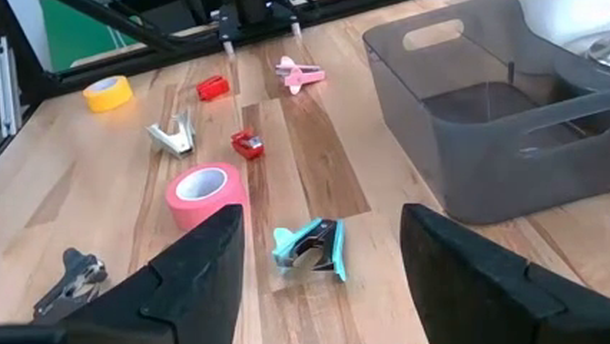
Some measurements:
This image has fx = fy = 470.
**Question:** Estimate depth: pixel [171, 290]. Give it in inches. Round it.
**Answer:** approximately 3 in

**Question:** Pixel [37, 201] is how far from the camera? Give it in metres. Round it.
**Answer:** approximately 0.45 m

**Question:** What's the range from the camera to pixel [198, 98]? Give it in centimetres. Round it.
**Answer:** approximately 58 cm

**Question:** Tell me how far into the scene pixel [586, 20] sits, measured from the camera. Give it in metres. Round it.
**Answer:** approximately 0.41 m

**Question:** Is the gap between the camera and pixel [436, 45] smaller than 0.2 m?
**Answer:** no

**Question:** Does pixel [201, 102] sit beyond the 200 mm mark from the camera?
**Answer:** yes

